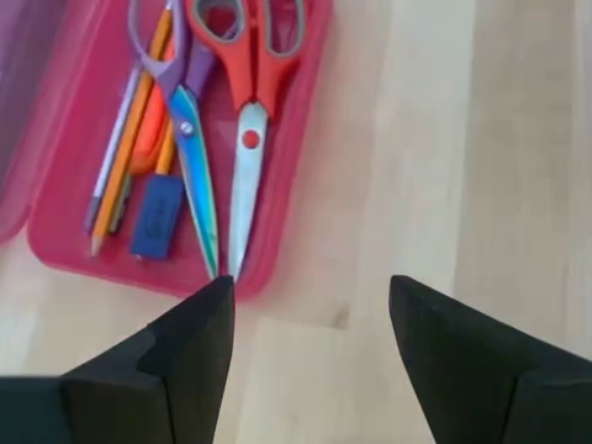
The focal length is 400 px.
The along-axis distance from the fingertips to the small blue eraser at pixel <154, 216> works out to 0.120 m.
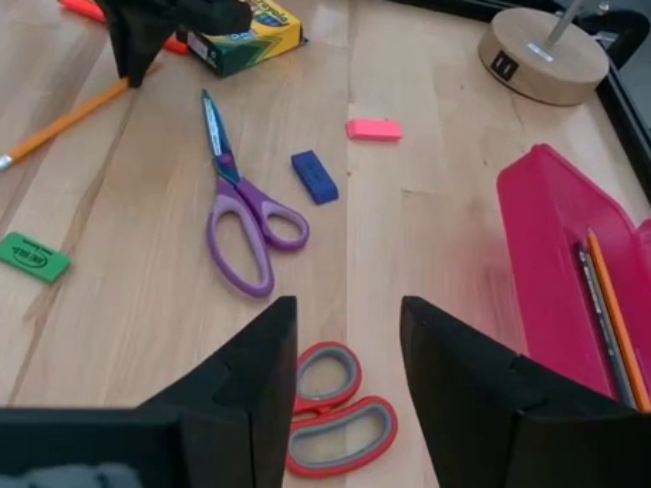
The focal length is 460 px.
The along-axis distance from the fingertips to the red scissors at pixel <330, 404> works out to 0.123 m.
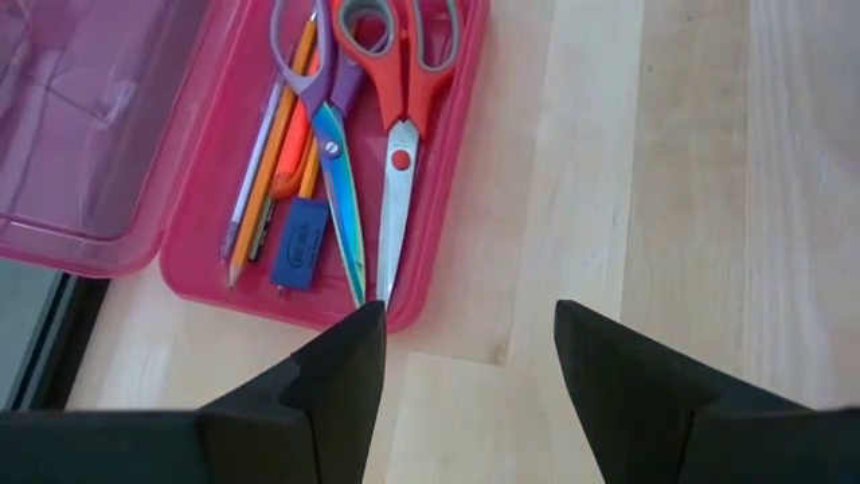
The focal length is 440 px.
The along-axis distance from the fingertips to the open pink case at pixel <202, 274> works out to 0.111 m.
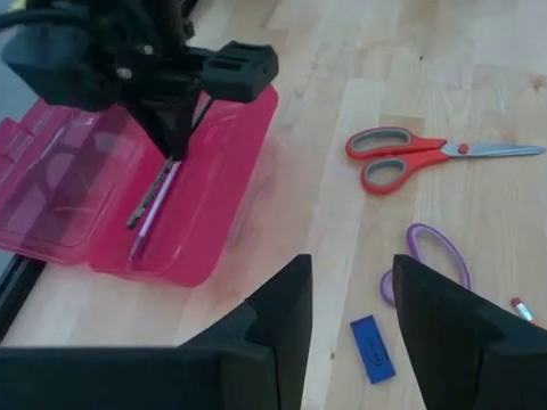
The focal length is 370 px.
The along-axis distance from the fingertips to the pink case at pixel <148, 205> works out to 0.253 m.
